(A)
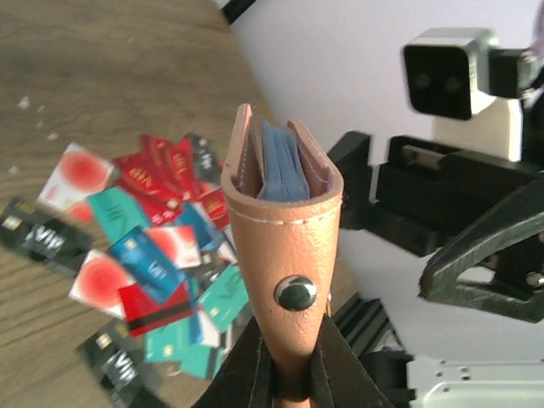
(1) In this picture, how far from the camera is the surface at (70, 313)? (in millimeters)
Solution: 382 mm
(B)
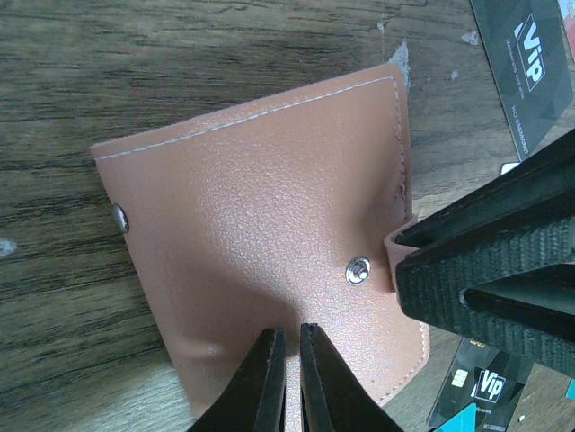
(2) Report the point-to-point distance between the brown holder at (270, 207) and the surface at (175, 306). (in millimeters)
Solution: 32 mm
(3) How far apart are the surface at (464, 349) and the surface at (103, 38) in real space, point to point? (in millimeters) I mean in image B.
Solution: 191 mm
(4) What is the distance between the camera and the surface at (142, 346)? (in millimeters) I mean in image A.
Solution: 419 mm
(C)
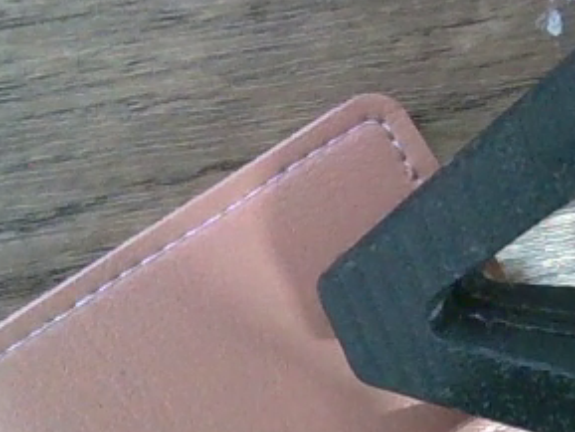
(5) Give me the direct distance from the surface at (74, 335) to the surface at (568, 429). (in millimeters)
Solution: 58 mm
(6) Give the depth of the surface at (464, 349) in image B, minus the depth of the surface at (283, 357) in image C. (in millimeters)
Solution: 77 mm
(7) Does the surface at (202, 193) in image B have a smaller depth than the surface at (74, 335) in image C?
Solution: Yes
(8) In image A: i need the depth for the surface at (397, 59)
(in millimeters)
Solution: 739 mm
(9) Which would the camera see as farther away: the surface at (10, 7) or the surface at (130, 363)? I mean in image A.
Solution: The surface at (10, 7)
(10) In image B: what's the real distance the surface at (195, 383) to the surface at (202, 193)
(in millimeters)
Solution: 50 mm
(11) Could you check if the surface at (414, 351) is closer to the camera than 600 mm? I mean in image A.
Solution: No
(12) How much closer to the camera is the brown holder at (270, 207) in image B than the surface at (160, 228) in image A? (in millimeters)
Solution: 411 mm
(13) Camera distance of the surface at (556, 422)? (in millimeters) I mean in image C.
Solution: 75 mm
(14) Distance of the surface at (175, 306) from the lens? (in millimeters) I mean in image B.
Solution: 82 mm
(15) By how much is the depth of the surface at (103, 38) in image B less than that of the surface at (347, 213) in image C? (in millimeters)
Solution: 22 mm
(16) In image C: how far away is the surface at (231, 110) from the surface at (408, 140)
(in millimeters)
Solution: 27 mm
